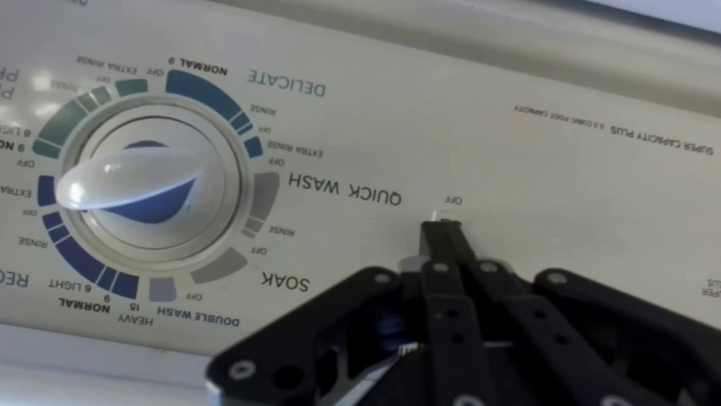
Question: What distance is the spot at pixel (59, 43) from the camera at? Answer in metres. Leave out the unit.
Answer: 0.166

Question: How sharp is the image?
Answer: It is somewhat soft, so the smaller printing is hard to read.

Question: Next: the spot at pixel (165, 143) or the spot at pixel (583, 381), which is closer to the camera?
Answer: spot at pixel (583, 381)

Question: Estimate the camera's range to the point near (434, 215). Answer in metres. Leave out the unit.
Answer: 0.177

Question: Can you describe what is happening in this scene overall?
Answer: A black mechanical gripper is reaching toward the pale control panel of a washing machine, which appears upside down. A round dial with a protruding handle sits on the left, ringed by coloured bands and printed labels. The right side of the panel is mostly plain, with a few small lines of text.

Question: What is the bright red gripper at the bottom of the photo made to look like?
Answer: The gripper at the bottom is black, not bright red.

